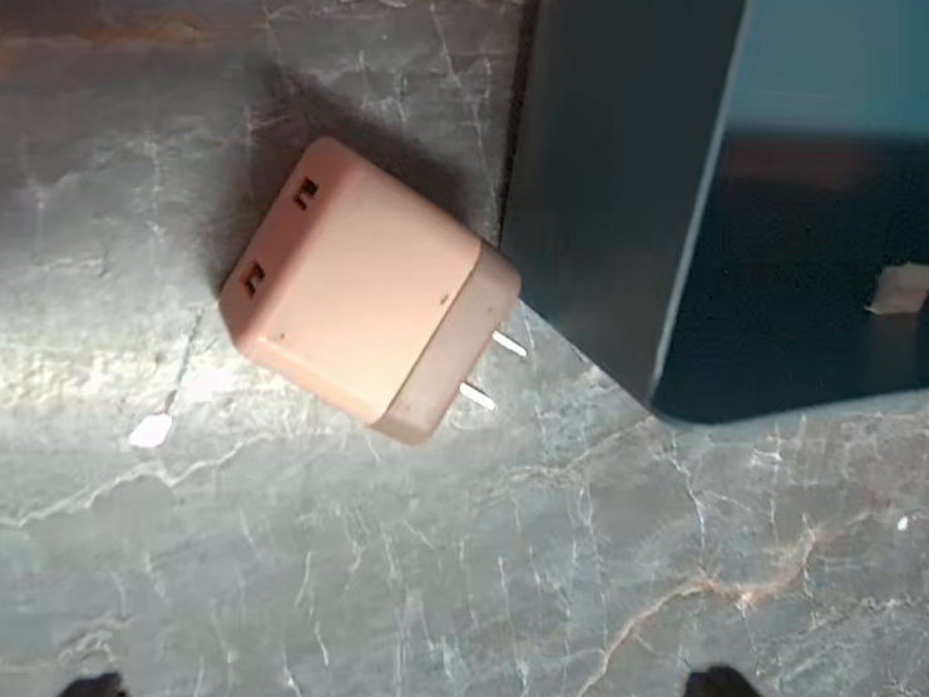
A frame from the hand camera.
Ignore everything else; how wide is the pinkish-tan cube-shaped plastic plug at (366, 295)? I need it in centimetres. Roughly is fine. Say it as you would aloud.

five centimetres

